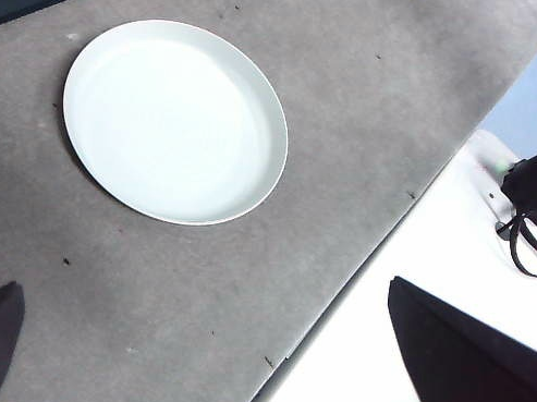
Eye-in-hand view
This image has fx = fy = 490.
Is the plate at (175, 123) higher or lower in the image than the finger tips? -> higher
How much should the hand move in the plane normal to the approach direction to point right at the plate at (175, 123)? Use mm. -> 27 left and 33 down
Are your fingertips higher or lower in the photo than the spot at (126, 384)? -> higher
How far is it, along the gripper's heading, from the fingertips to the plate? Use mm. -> 293
